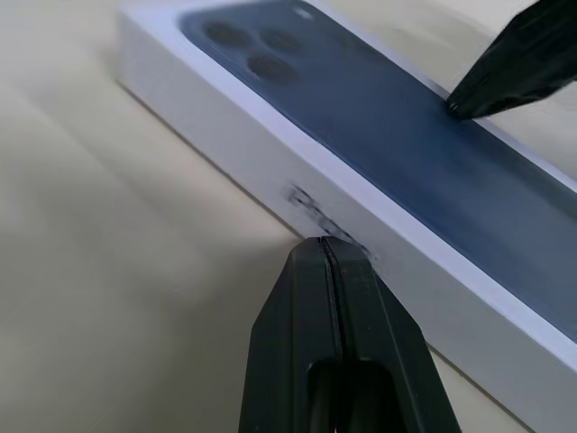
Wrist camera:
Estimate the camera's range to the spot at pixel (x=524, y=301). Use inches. It's about 3.3 in away.
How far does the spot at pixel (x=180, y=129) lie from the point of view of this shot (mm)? Approximately 110 mm.
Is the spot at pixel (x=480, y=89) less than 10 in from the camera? Yes.
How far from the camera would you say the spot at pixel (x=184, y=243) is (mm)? It's 97 mm away.
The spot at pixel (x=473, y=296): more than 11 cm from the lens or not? No.
